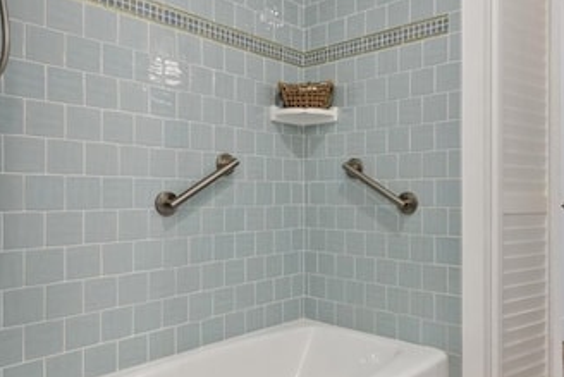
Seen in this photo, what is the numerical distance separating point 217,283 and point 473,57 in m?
1.40

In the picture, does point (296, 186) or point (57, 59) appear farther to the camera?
point (296, 186)

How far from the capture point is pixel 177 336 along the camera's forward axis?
1.99 metres

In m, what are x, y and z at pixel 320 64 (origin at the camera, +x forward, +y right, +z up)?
(2.44, 0.20, 0.61)

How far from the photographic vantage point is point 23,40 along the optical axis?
161cm

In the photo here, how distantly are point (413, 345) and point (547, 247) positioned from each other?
735mm

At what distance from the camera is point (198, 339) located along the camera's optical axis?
2061mm

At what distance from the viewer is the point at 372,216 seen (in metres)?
2.21

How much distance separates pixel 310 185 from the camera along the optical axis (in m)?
2.49

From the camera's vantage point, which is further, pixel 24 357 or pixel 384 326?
pixel 384 326

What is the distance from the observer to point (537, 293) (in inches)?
79.9

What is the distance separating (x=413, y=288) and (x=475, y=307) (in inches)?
11.0

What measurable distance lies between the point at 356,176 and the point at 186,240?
0.80 m

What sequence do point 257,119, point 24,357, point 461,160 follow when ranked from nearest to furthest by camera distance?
point 24,357 → point 461,160 → point 257,119

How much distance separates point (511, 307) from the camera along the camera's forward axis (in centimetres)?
192

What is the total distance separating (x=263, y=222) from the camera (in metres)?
2.32

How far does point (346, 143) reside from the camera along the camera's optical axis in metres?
2.31

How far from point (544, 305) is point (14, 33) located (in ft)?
7.36

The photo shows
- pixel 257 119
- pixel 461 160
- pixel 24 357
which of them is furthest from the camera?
pixel 257 119

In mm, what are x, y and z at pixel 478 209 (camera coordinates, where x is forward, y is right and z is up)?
(1870, 779, -83)

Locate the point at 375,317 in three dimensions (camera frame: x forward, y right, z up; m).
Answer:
(2.19, 0.43, -0.59)

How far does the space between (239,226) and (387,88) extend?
901 millimetres
